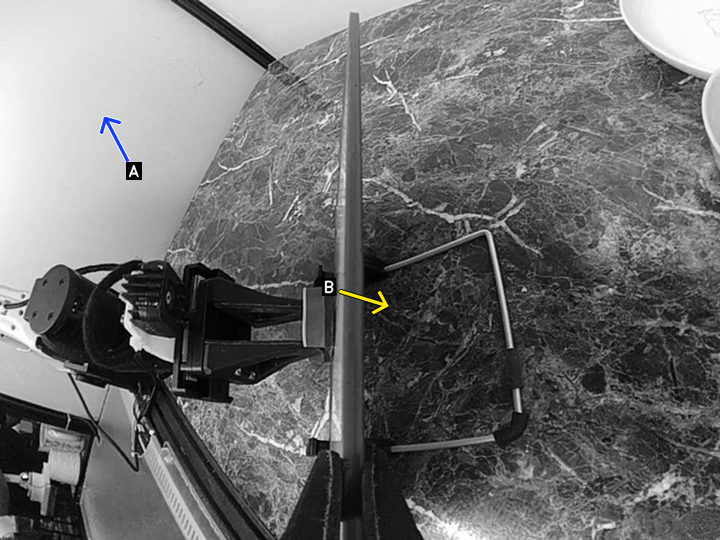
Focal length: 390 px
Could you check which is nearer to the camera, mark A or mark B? mark B
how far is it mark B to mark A around 75.7 cm
